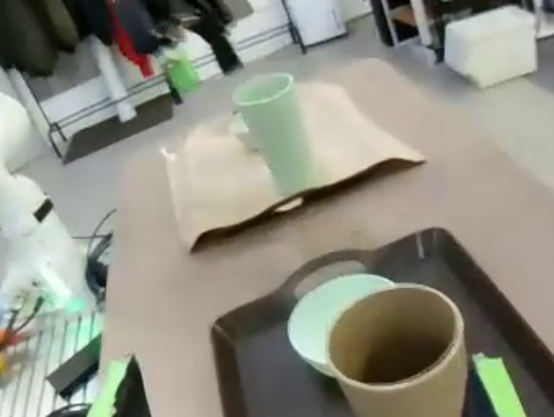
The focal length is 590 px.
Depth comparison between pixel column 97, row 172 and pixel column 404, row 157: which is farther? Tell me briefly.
Pixel column 97, row 172, I'd say.
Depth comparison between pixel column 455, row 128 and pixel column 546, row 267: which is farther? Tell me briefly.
Pixel column 455, row 128, I'd say.
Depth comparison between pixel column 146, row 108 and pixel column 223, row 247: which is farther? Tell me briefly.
Pixel column 146, row 108, I'd say.
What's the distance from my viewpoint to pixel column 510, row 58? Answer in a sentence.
The depth is 107.0 inches.
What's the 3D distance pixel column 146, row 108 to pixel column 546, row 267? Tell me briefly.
Estimated: 160.6 inches.
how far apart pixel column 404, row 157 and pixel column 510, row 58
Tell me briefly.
Around 88.2 inches, point to point.
